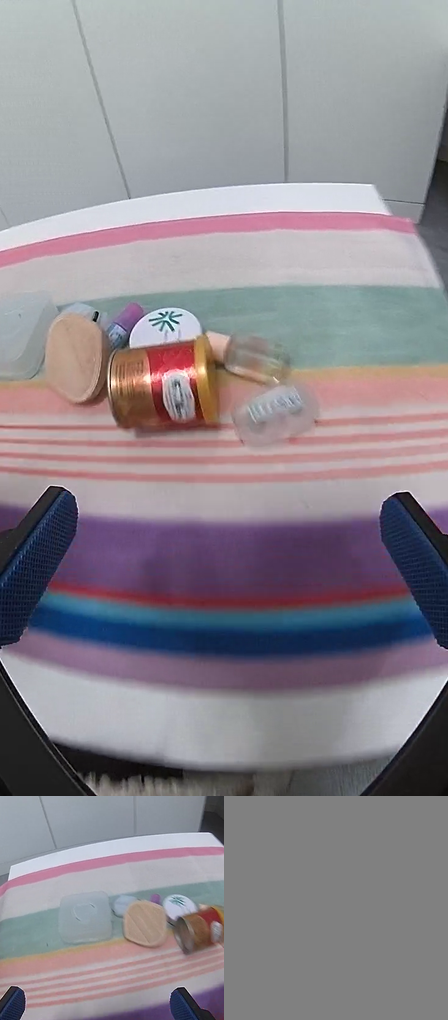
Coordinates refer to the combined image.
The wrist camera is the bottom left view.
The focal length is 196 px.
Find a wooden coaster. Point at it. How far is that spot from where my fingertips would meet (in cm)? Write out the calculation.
Where the fingertips would meet: pixel (96, 986), depth ~ 13.1 cm
Wooden coaster: pixel (144, 924), depth ~ 27.1 cm
Ahead = object depth - fingertip depth = 27.1 - 13.1 = 14.0 cm
Right of the fingertips ~ 6.7 cm
Down from the fingertips ~ -5.1 cm
Straight-line distance = sqrt(ahead**2 + right**2 + down**2) = sqrt(14.0**2 + 6.7**2 + (-5.1)**2) = 16.3 cm
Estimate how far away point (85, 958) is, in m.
0.284
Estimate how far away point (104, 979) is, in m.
0.266
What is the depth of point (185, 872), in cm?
35.0
